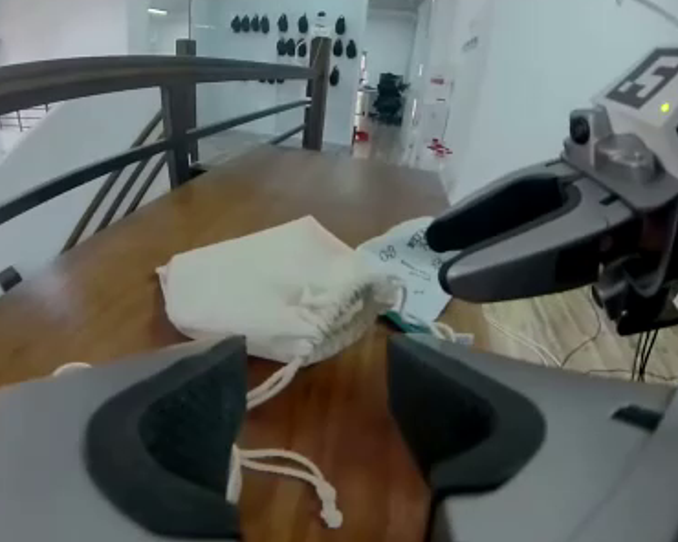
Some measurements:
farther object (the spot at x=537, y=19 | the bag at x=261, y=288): spot at x=537, y=19
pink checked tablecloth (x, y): Not in the image.
